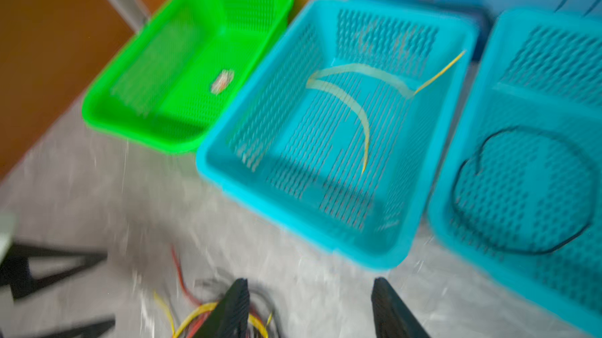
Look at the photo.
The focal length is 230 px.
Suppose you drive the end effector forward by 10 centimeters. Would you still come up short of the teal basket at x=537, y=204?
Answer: Yes.
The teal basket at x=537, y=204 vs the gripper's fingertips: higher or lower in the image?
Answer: Higher.
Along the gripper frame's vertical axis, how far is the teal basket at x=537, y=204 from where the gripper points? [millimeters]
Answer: 94 down
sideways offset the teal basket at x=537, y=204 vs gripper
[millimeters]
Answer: 297 to the right
